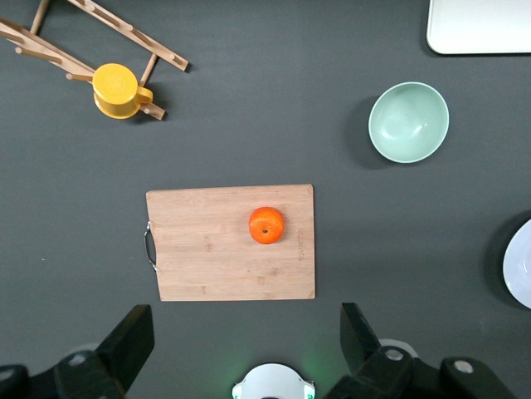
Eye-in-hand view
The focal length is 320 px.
> Would you say the orange is less than 20 cm from the gripper's fingertips? (yes/no)
no
